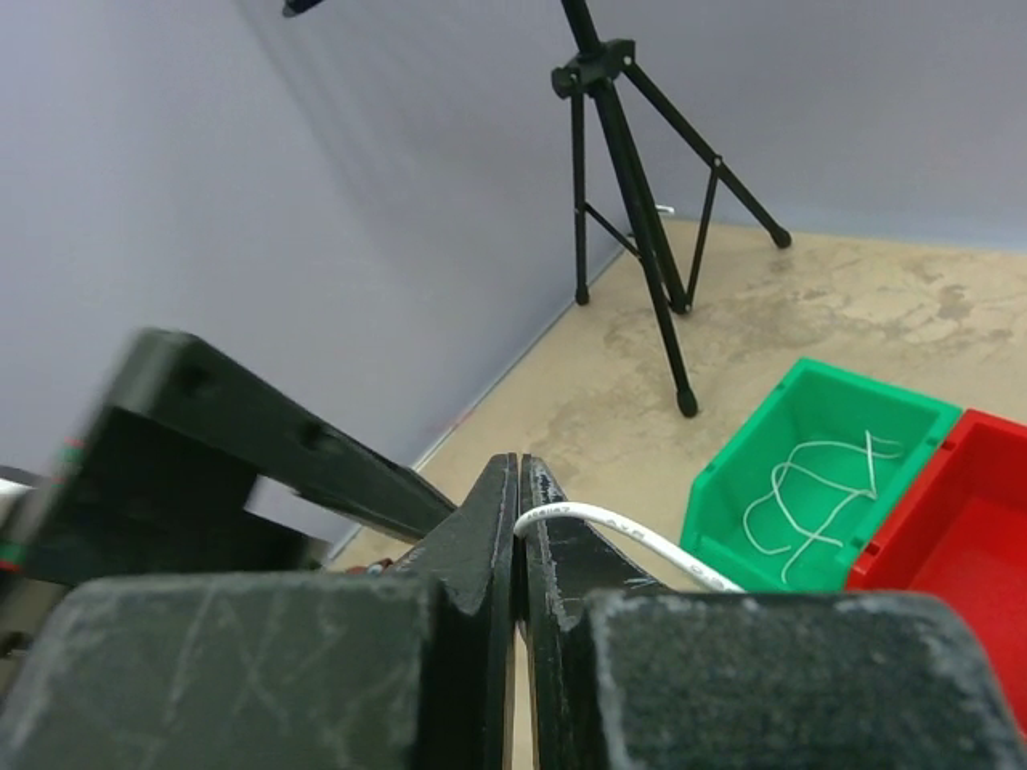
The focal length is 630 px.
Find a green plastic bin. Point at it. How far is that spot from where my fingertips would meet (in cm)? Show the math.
Where the fingertips would meet: pixel (520, 470), depth ≈ 14.9 cm
Green plastic bin: pixel (822, 401), depth ≈ 49.6 cm
Ahead = object depth - fingertip depth = 49.6 - 14.9 = 34.7 cm
Right of the fingertips ≈ 23.5 cm
Down from the fingertips ≈ -1.2 cm
Distance = √(ahead² + right² + down²) = √(34.7² + 23.5² + (-1.2)²) = 41.9 cm
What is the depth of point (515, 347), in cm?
82.7
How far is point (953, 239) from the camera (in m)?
0.618
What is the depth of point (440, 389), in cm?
79.1
